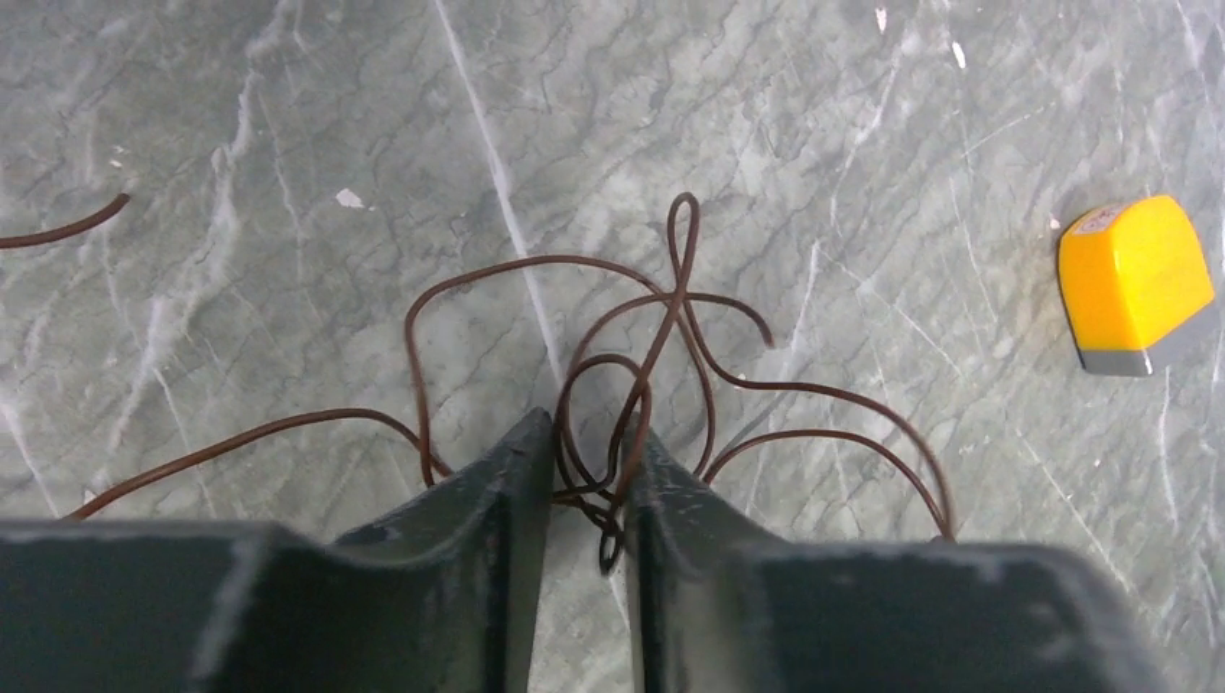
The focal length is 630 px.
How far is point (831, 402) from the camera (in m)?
0.182
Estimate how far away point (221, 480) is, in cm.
13.0
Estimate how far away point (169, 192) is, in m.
0.126
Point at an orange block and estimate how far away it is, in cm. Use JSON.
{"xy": [1134, 283], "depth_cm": 19.6}
